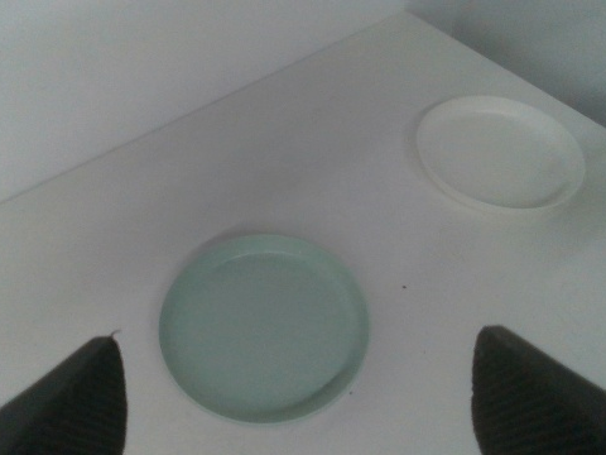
**Question:** What's the straight-line gap from fingertip to the green bowl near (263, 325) (centimetres)? Reply in plain English.
**Answer:** The green bowl is 42.1 centimetres away.

